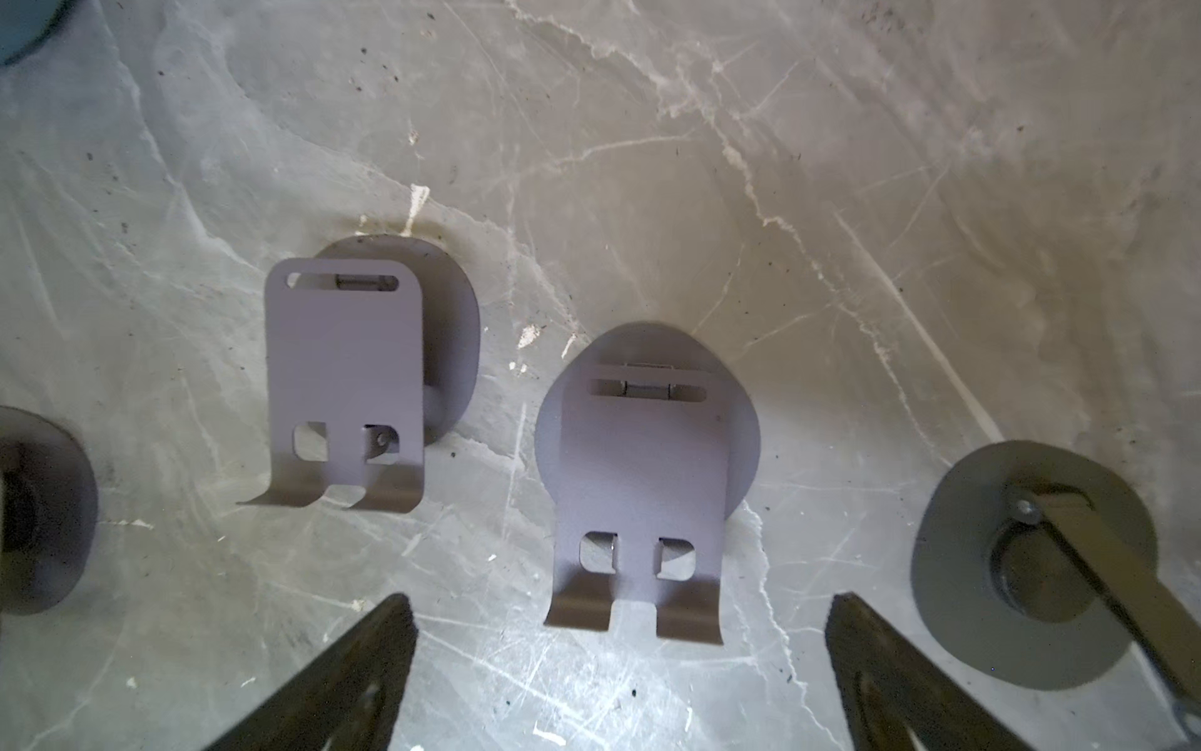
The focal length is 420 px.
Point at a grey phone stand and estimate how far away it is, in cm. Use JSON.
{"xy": [648, 424], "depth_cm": 14.8}
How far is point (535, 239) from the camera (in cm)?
16.8
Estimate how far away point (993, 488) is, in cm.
15.8
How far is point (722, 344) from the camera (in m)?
0.164
